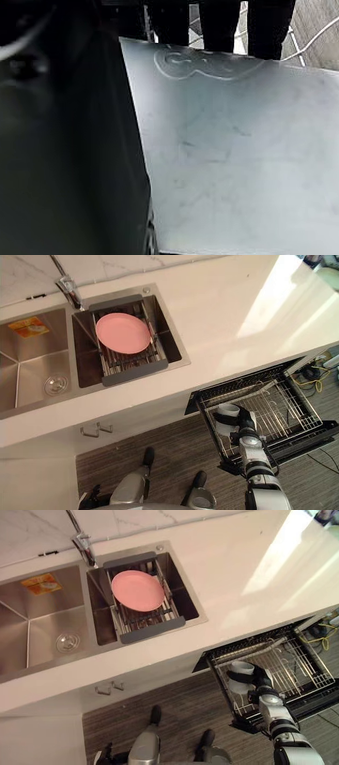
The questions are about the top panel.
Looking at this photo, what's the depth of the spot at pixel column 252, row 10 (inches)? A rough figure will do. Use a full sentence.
The range from the camera to the spot at pixel column 252, row 10 is 4 inches.
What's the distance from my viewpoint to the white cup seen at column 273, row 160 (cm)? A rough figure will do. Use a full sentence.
From the lens, the white cup seen at column 273, row 160 is about 9 centimeters away.
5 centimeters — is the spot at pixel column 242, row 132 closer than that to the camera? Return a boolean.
false
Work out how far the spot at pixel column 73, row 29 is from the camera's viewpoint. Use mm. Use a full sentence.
From the lens, the spot at pixel column 73, row 29 is about 48 millimeters away.
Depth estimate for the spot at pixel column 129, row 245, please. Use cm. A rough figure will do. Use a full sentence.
Measured from the camera, the spot at pixel column 129, row 245 is 7 centimeters away.
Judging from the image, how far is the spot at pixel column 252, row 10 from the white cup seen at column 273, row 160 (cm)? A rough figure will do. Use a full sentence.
distance from the spot at pixel column 252, row 10 to the white cup seen at column 273, row 160 is roughly 6 centimeters
